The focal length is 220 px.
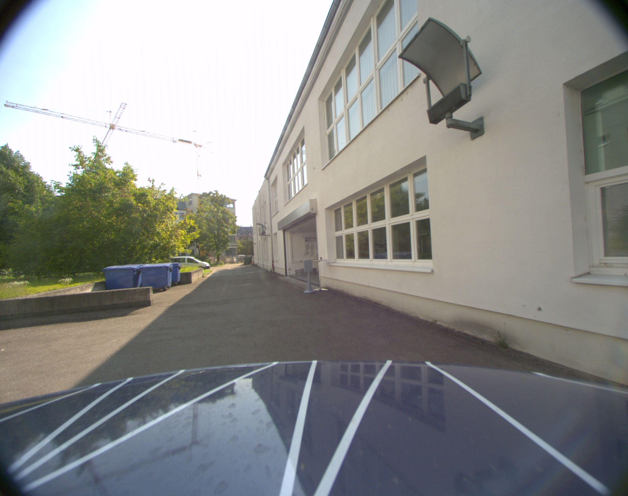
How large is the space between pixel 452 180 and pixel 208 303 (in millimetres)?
8068

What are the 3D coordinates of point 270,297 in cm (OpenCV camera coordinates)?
(-172, 179, 840)

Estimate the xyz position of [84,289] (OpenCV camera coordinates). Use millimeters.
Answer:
(-9147, 1529, 8755)

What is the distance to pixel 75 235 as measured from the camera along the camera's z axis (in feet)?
39.7

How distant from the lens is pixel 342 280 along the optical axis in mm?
7289

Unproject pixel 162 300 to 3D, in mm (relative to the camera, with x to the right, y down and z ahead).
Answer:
(-6324, 2058, 9144)

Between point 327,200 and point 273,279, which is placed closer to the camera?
point 327,200

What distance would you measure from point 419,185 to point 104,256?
1721cm

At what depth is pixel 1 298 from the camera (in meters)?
6.22

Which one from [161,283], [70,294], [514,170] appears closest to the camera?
[514,170]

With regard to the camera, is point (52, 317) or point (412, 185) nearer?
point (412, 185)

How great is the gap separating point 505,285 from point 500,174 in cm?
146

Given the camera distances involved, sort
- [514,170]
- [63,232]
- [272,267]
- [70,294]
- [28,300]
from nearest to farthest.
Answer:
[514,170], [28,300], [70,294], [63,232], [272,267]

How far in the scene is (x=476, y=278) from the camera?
10.6 ft

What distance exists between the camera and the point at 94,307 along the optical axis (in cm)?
624

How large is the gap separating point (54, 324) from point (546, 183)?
10.2 metres

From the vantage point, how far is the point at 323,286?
354 inches

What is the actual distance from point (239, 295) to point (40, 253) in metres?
11.2

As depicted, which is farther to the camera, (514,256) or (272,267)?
(272,267)

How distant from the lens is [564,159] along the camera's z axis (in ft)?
7.64

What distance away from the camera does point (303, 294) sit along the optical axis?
28.1 ft

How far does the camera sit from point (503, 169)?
113 inches

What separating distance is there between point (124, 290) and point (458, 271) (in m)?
13.1
